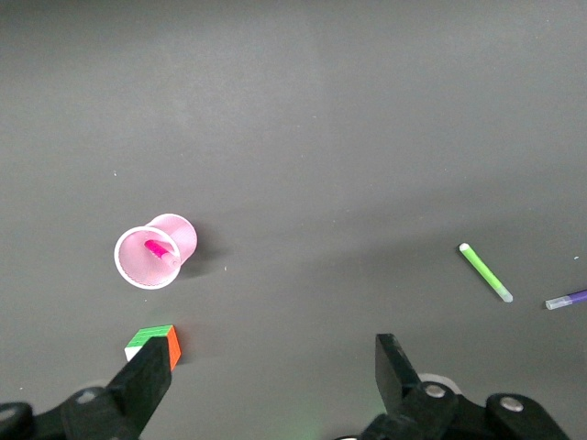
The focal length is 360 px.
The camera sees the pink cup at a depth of 22 inches.
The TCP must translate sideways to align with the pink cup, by 8 inches left.
